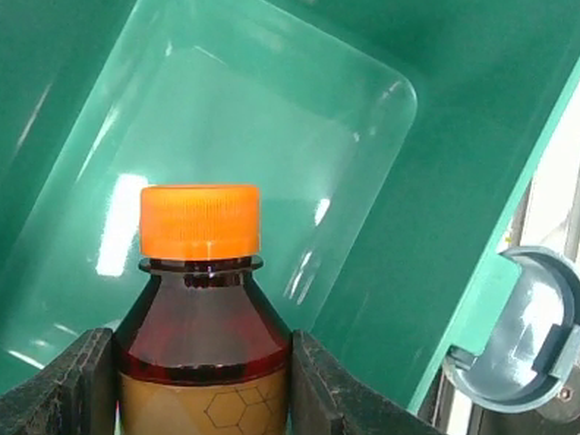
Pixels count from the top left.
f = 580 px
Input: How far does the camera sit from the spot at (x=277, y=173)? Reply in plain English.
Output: From the lens, the spot at (x=277, y=173) is about 28 centimeters away.
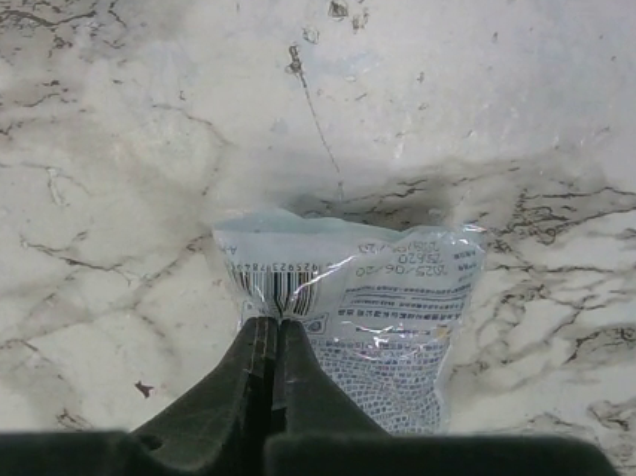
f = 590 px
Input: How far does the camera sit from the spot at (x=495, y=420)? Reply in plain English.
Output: From the lens, the spot at (x=495, y=420) is about 21 centimeters away.
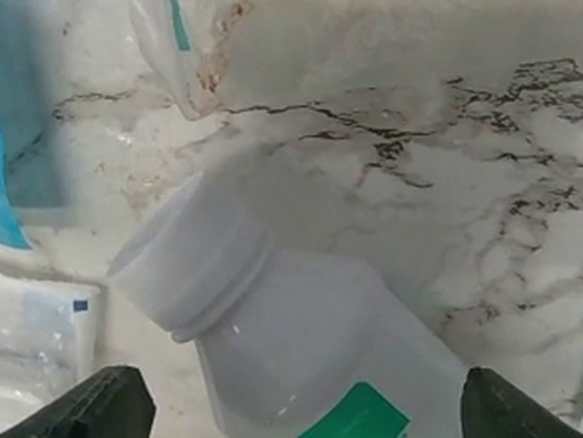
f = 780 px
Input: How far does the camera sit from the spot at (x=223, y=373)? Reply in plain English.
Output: From the lens, the spot at (x=223, y=373) is about 15 centimeters away.
